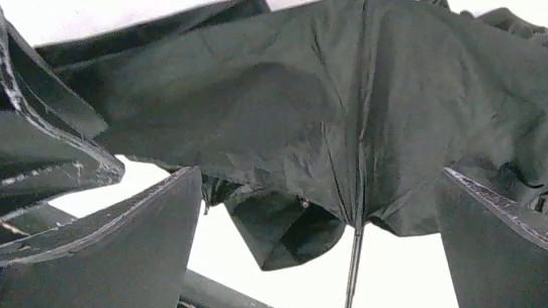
**Question:** Suppose a fan blew on the thin metal rod at <358, 240> from the side that faces the centre of the picture. Which way would it get pushed, right or left?
**Answer:** right

**Question:** To find the thin metal rod at <358, 240> in a copy of this photo rotated 180 degrees, should you look on the left or right?
**Answer:** left

